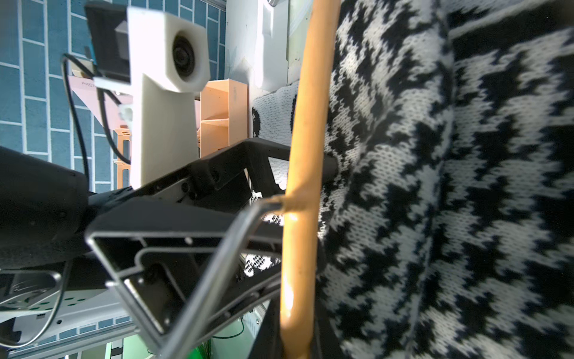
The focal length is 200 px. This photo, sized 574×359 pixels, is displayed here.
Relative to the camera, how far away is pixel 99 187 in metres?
0.569

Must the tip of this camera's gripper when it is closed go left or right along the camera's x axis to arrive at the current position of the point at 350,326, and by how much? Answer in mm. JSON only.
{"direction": "right", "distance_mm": 27}

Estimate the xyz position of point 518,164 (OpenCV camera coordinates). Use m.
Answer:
(0.098, -0.009, 0.086)

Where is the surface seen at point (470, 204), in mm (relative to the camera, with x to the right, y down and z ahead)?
(90, 9, 99)

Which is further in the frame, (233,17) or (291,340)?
(233,17)

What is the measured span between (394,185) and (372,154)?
0.053ft

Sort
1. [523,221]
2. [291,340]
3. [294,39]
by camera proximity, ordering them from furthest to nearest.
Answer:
1. [294,39]
2. [523,221]
3. [291,340]

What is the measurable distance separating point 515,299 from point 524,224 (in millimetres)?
32

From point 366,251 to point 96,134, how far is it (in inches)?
29.59

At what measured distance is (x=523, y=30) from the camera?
87 millimetres

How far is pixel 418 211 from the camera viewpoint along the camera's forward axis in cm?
8.7

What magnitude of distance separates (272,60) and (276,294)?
310mm

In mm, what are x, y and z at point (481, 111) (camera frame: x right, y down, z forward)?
(92, -33, 96)

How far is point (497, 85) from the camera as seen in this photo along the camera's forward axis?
9.2cm

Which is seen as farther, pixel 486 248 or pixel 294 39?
pixel 294 39

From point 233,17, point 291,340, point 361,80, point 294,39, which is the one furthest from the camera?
point 233,17

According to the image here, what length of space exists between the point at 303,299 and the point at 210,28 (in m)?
0.858

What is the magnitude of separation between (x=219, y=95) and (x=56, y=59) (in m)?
0.428

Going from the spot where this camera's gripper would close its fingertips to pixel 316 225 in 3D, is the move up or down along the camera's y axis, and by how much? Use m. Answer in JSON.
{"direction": "up", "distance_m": 0.040}

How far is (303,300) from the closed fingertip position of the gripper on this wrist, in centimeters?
4.0

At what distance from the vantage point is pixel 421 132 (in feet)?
0.275

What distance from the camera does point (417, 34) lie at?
8.8 centimetres

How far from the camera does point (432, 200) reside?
0.290 ft

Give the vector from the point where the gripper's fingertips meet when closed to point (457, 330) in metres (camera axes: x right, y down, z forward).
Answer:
(0.087, 0.020, 0.010)

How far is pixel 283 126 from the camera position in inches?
11.33

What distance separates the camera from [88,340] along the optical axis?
1.962 feet
